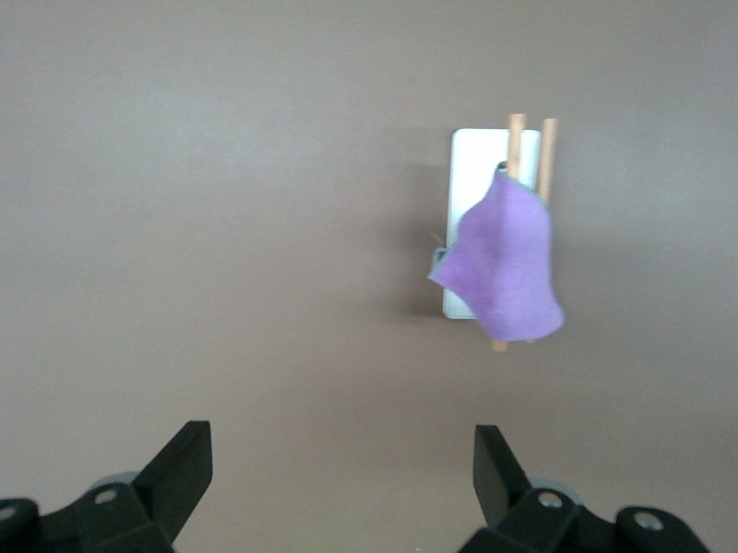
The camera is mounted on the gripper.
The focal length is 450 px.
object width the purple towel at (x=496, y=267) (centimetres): 13
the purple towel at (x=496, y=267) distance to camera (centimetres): 45
